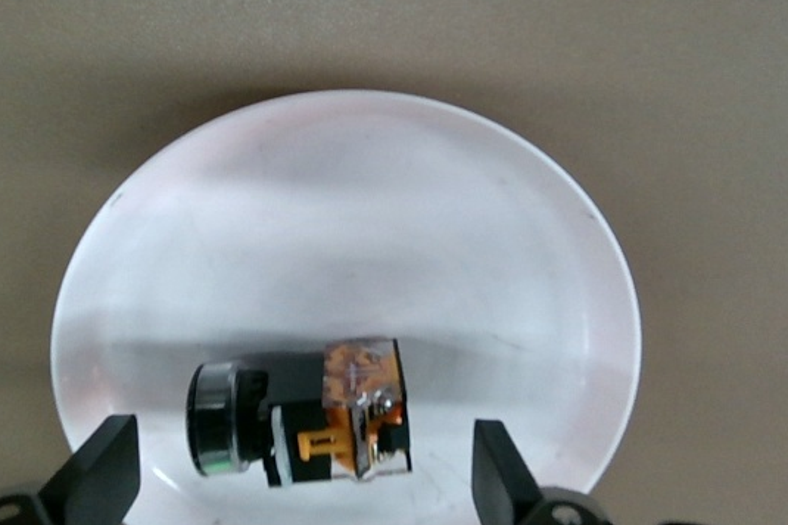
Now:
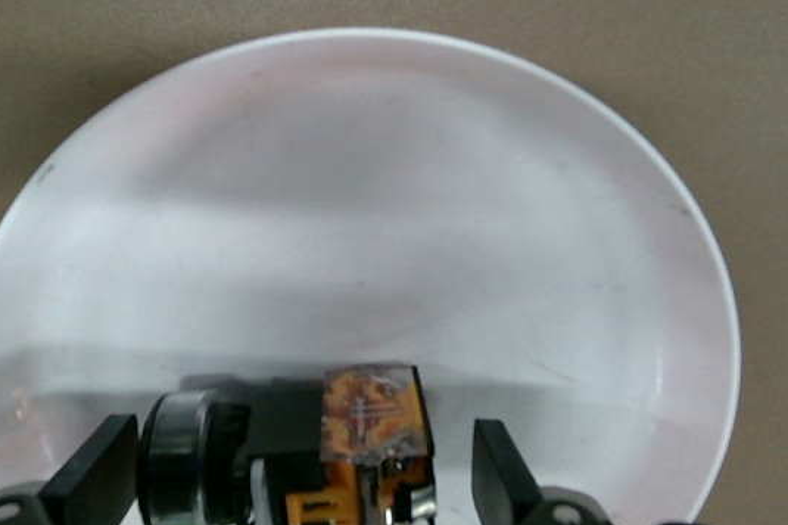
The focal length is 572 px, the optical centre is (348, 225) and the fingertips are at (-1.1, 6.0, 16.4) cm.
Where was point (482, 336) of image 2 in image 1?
[447, 313]
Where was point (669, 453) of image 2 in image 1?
[596, 403]
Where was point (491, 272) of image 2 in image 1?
[451, 265]
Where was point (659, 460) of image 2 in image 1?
[588, 409]
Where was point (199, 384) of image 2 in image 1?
[228, 355]
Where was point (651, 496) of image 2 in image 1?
[584, 436]
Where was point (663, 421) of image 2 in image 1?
[591, 378]
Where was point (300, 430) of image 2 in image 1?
[307, 385]
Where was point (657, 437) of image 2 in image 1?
[587, 390]
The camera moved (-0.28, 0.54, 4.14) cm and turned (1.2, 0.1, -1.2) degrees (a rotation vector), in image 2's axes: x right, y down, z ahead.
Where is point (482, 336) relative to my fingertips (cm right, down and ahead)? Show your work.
Match in image 1: (447, 313)
Lens distortion: small
Without the rotation = (447, 313) rotated by (-1.2, -0.1, 1.2) degrees = (444, 327)
Shift in x = 444 - 482 = -38 px
Pixels from centre = 444 - 348 = 96 px
Depth = (focal length × move right - pixels from centre × move ahead) / shift = (572 × (-0.28) - 96 × 4.14) / (-38) = (-160.16 - 397.44) / (-38) = -557.6 / (-38) = 14.7 cm
Right of the camera = (x - centre x) × depth / focal length = (482 - 348) × 14.7 / 572 = 3.4 cm
Down from the camera = (y - centre y) × depth / focal length = (336 - 225) × 14.7 / 572 = 2.9 cm
Offset = (right, down, depth) - fingertips = (3.4, 2.9, 14.7) - (-1.1, 6.0, 16.4) = (4.5, -3.1, -1.7) cm
Between the fingers? no
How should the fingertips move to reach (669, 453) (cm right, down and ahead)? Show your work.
Match in image 1: (596, 403)
Lens distortion: small
Without the rotation = (596, 403) rotated by (-1.2, -0.1, 1.2) degrees = (593, 421)
Shift in x = 593 - 669 = -76 px
Pixels from centre = 593 - 348 = 245 px
Depth = (focal length × move right - pixels from centre × move ahead) / shift = (572 × (-0.28) - 245 × 4.14) / (-76) = (-160.16 - 1014.3) / (-76) = -1174.46 / (-76) = 15.5 cm
Right of the camera ≈ 8.9 cm
Down from the camera ≈ 6.2 cm
Offset = (right, down, depth) - fingertips = (8.9, 6.2, 15.5) - (-1.1, 6.0, 16.4) = (10.0, 0.2, -0.9) cm
Between the fingers? no
